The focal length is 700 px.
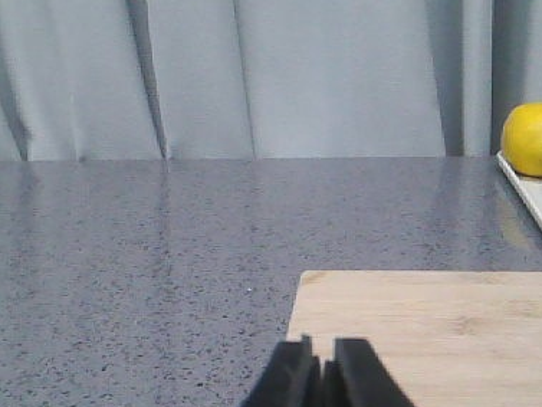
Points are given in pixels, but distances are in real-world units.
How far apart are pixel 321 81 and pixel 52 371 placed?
431 millimetres

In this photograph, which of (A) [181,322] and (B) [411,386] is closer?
(B) [411,386]

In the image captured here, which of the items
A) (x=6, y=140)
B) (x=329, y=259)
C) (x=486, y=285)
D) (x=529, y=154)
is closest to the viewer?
(x=486, y=285)

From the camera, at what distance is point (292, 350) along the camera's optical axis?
11.7 centimetres

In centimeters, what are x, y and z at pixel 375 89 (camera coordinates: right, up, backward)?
(10.1, 11.0, -67.8)

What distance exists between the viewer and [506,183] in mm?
587

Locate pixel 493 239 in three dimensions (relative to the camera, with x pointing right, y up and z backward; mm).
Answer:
(148, -24, -460)

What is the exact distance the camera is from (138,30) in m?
0.679

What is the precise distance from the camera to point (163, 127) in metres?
0.704

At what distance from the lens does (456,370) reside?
279mm

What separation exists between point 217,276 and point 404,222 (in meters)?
0.154

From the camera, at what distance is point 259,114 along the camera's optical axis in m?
0.704

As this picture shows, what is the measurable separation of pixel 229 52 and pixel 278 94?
6.2 centimetres

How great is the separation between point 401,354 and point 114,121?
0.481 metres

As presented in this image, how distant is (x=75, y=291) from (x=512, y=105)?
474 millimetres

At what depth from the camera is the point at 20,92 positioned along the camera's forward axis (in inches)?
27.87

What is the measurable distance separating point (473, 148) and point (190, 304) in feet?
1.322

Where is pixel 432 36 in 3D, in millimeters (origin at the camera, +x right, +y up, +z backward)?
(152, 157, -662)

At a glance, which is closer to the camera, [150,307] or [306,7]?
[150,307]

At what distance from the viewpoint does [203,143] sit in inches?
27.73

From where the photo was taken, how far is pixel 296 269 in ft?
1.414

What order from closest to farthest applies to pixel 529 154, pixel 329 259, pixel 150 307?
pixel 150 307, pixel 329 259, pixel 529 154
